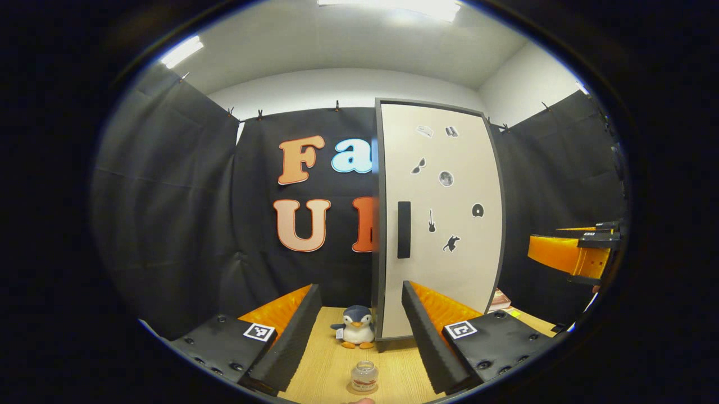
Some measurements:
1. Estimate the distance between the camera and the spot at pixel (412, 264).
Its depth is about 41.6 cm.
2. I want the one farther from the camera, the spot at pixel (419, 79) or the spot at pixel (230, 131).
Probably the spot at pixel (419, 79).
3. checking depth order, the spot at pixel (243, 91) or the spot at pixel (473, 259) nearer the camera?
The spot at pixel (473, 259) is nearer.
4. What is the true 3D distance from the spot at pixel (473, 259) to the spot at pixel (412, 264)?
19.2 cm or so.
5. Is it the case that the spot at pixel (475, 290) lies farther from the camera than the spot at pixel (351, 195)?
No.
